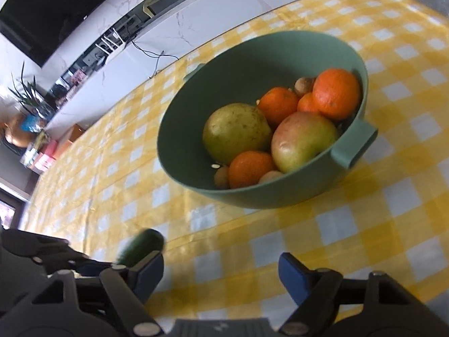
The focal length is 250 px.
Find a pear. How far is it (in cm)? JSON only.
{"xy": [235, 132], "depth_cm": 22.7}
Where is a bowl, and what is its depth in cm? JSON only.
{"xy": [259, 192], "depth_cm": 16.5}
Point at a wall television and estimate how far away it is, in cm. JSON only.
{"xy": [57, 13], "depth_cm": 116.0}
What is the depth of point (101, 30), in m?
1.472
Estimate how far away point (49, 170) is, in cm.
71.7
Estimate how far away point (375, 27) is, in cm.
26.9
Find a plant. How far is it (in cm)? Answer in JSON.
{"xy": [26, 98], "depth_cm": 166.3}
